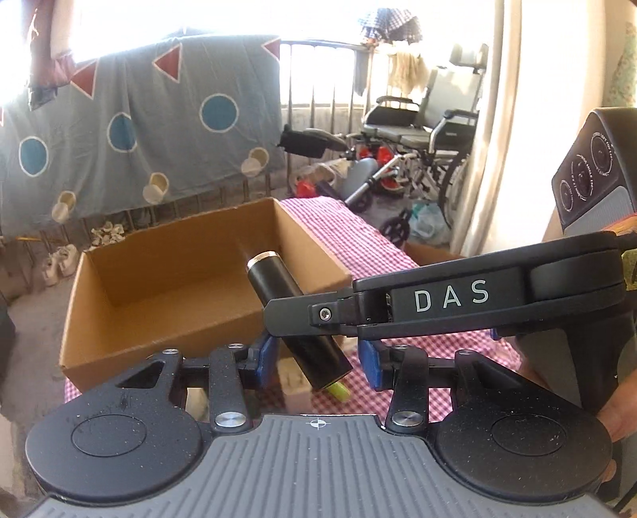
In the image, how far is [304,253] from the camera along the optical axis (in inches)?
15.20

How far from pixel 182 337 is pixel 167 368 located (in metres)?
0.169

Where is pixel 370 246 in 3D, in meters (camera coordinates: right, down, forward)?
(0.093, -0.032, 0.550)

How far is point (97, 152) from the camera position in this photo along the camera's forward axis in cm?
113.3

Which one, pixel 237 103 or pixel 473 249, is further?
pixel 237 103

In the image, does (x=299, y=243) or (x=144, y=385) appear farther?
(x=299, y=243)

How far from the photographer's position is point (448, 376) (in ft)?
0.296

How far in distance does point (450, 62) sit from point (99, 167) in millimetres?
2056

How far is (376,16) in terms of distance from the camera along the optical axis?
3.629 ft

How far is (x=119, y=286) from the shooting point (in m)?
0.382

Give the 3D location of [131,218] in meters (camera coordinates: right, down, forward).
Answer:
(-1.054, -0.250, 1.416)

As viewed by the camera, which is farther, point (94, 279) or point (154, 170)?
point (154, 170)

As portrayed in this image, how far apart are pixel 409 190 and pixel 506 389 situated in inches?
51.93

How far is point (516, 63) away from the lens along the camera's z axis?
0.725m

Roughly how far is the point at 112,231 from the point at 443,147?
1.693m

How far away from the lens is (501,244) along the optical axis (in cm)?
109.4

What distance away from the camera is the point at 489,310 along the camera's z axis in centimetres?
6.2

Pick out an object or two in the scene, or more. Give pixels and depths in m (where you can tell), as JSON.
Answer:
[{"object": "wheelchair", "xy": [421, 132]}, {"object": "patterned blue sheet", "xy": [131, 128], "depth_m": 1.172}, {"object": "open cardboard box", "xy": [167, 315], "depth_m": 0.387}]
